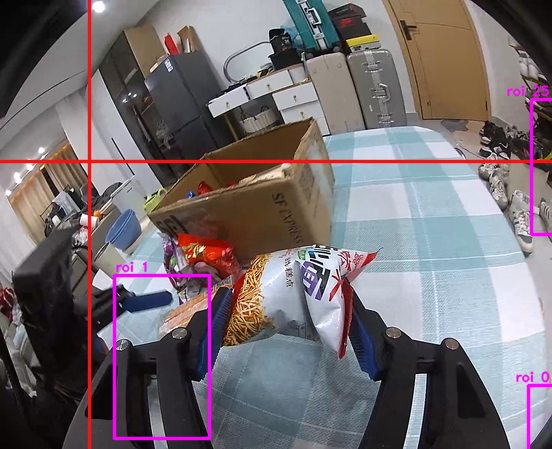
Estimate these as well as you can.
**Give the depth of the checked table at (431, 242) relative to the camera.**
0.172 m.

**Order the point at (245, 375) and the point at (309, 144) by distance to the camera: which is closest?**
The point at (245, 375).

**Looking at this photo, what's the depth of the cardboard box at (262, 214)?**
0.165 m.

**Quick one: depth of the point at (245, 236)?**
0.188 m.

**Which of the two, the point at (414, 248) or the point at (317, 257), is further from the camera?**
The point at (414, 248).

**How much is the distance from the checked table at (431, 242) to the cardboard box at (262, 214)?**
0.162 m.

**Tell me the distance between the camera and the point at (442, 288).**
0.136 m.

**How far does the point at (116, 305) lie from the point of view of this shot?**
0.158 m.

